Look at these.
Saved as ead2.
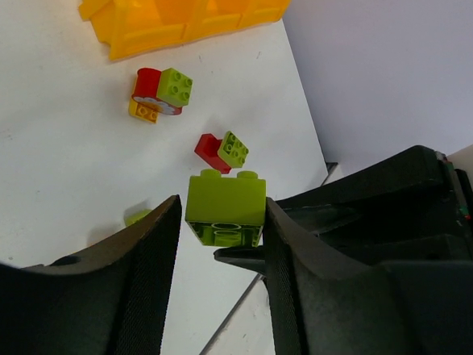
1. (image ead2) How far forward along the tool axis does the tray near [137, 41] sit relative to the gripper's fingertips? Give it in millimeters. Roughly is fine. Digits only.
248
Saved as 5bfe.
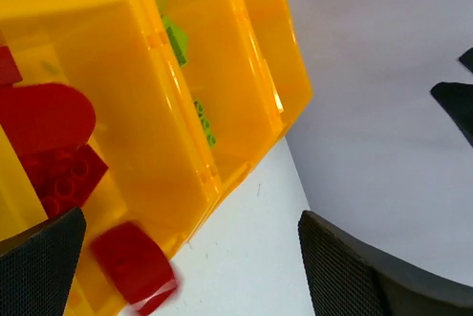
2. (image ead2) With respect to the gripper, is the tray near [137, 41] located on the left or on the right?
left
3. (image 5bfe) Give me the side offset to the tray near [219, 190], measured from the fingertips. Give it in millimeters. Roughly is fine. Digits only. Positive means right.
14
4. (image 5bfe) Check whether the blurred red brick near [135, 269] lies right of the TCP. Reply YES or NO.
NO
